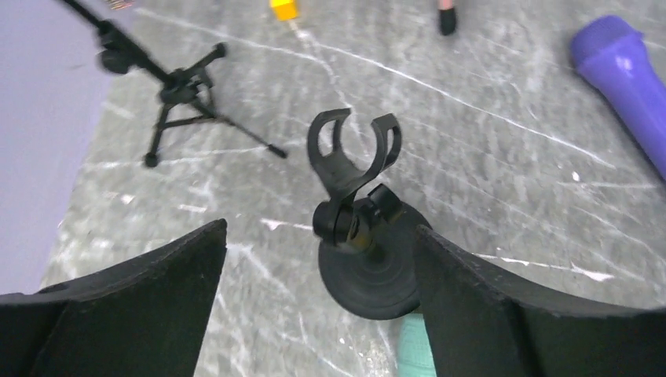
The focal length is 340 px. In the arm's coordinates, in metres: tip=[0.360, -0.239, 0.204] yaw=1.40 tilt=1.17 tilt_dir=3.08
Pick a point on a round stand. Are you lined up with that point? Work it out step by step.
Round stand: at (368, 279)
Going straight down, the gripper lands at: (329, 236)
Error right in the picture ≈ -0.004 m
Error up in the picture ≈ -0.018 m
Picture right, in the arm's axes = (cos(yaw), sin(yaw)) = (cos(1.40), sin(1.40)) = (0.170, 0.985)
Picture up, in the arm's axes = (-sin(yaw), cos(yaw)) = (-0.985, 0.170)
Move = error right × picture right + error up × picture up = -0.004 × (0.170, 0.985) + (-0.018) × (-0.985, 0.170) = (0.017, -0.007) m
Goal = tip + move = (0.360, -0.239) + (0.017, -0.007) = (0.377, -0.246) m
Distance to move = √(0.017² + (-0.007)²) = 0.018 m
Lined up (within 0.02 m)? 0.018 < 0.02, so yes
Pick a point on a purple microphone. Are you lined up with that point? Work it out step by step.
Purple microphone: at (609, 51)
Going straight down, the gripper lands at: (329, 236)
Error right in the picture ≈ 0.209 m
Error up in the picture ≈ 0.170 m
Picture right, in the arm's axes = (cos(yaw), sin(yaw)) = (cos(1.40), sin(1.40)) = (0.170, 0.985)
Picture up, in the arm's axes = (-sin(yaw), cos(yaw)) = (-0.985, 0.170)
Move = error right × picture right + error up × picture up = 0.209 × (0.170, 0.985) + 0.170 × (-0.985, 0.170) = (-0.132, 0.235) m
Goal = tip + move = (0.360, -0.239) + (-0.132, 0.235) = (0.228, -0.004) m
Distance to move = √((-0.132)² + 0.235²) = 0.270 m
Lined up (within 0.02 m)? 0.270 ≥ 0.02, so no
